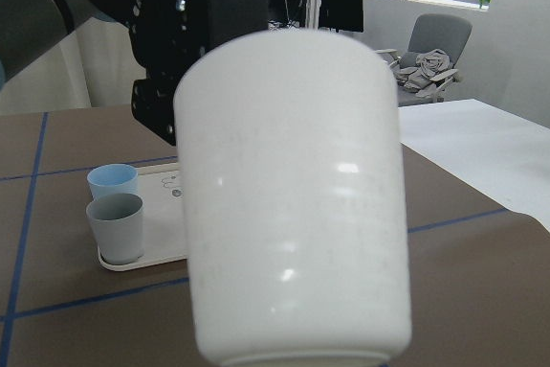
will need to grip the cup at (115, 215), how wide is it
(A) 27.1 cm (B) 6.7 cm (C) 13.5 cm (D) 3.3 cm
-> (B) 6.7 cm
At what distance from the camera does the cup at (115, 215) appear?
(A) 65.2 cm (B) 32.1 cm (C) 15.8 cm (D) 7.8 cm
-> (A) 65.2 cm
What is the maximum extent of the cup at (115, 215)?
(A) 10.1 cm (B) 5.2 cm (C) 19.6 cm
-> (A) 10.1 cm
